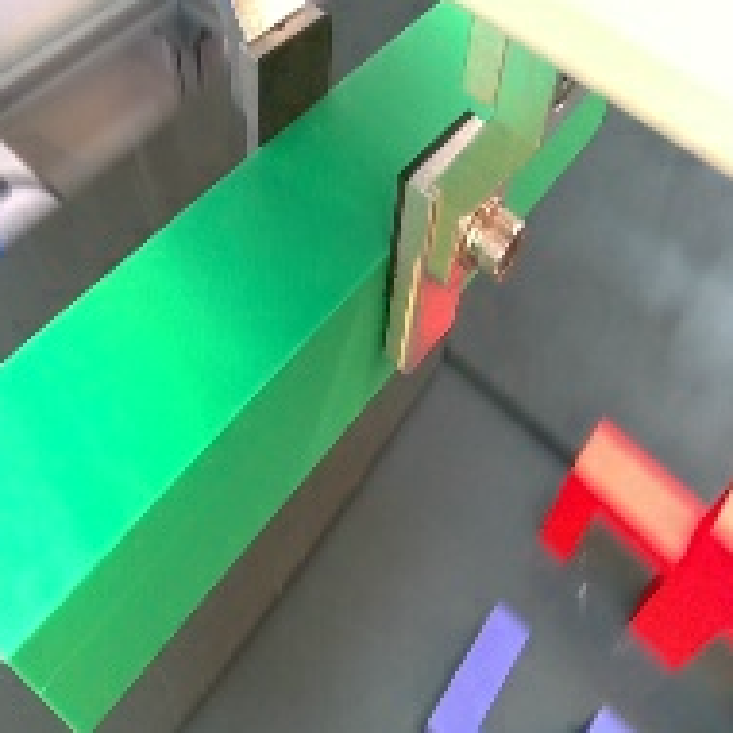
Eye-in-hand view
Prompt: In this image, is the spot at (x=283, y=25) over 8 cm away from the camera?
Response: yes

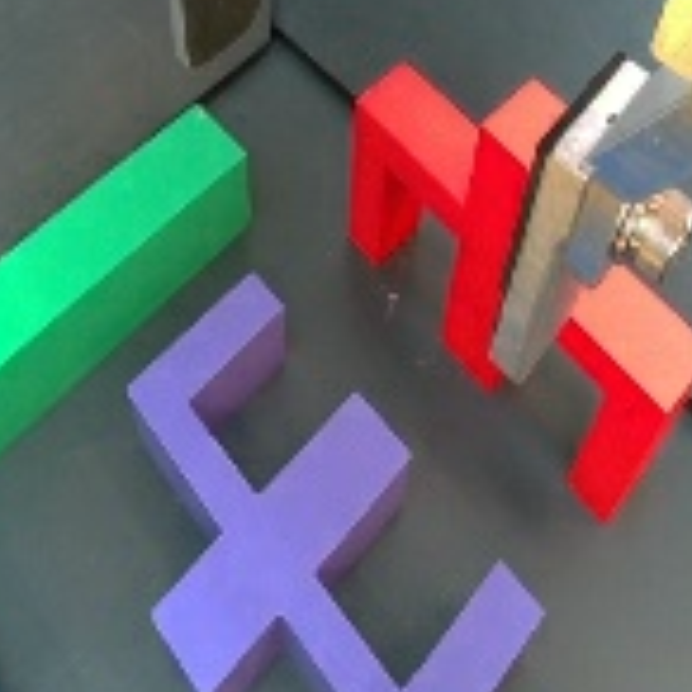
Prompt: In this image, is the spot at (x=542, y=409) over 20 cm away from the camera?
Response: yes

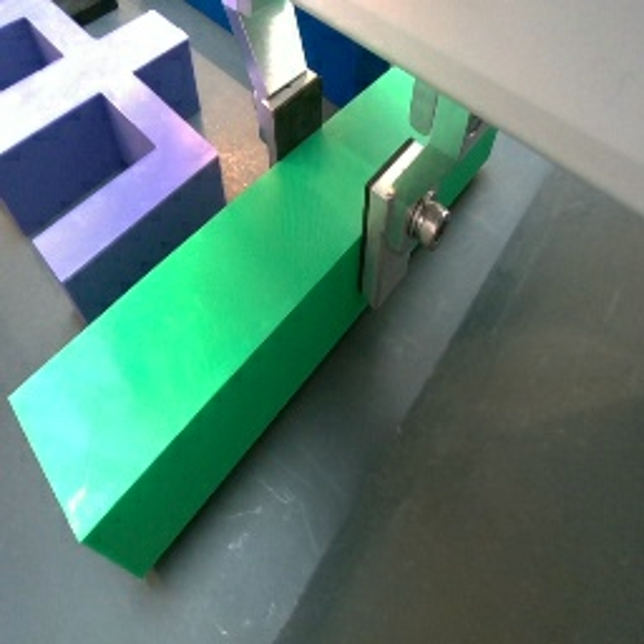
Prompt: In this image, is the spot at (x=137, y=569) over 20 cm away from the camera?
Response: no

